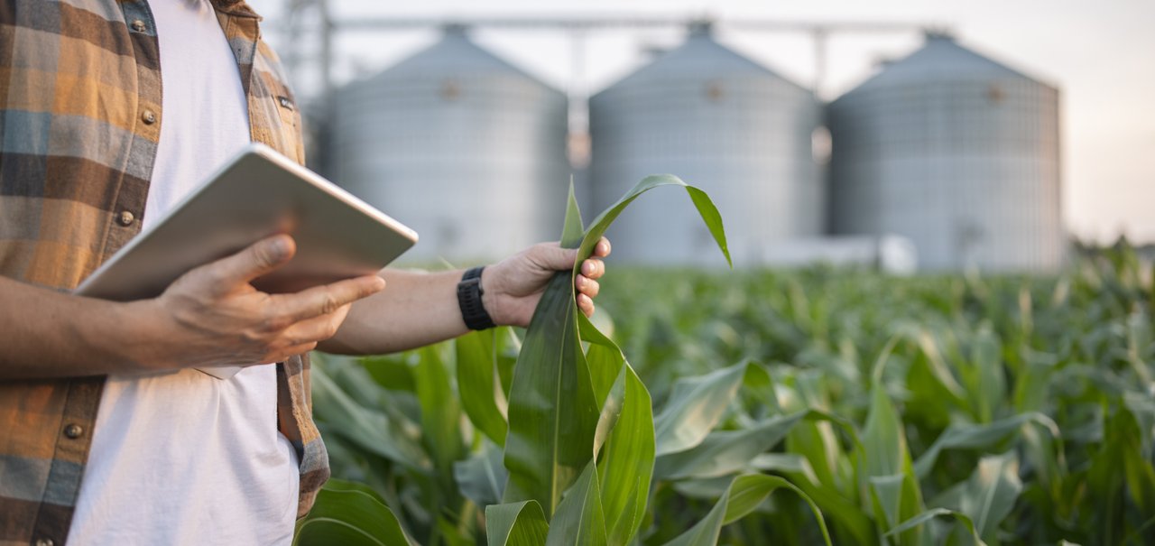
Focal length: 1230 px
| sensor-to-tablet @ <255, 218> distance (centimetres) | 87 |
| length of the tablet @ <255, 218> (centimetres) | 24 |
